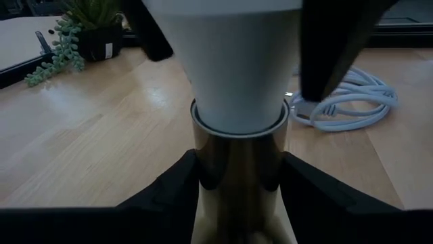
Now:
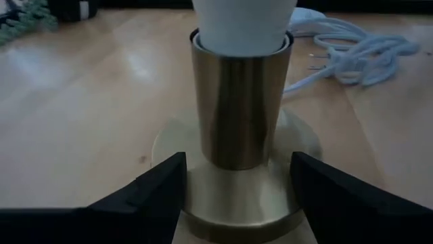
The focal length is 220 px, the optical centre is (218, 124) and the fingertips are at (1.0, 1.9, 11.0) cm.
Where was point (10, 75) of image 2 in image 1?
[40, 114]
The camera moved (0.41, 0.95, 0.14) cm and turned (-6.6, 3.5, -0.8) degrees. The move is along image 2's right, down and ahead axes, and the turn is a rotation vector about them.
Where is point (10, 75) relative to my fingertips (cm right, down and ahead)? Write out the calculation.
Same point in image 1: (40, 114)
Lens distortion: small
Corrected for the turn = (40, 114) rotated by (6.6, -3.5, 0.8) degrees = (14, 84)
Shift in y = 84 - 75 = 9 px, too small to triangulate
Depth by eye: about 22.9 cm
Right of the camera: about -21.9 cm
Down from the camera: about -5.2 cm
Offset = (right, down, depth) - fingertips = (-21.9, -5.2, 22.9) - (1.0, 1.9, 11.0) = (-22.9, -7.1, 11.9) cm
Would the fingertips close on that exact spot? no
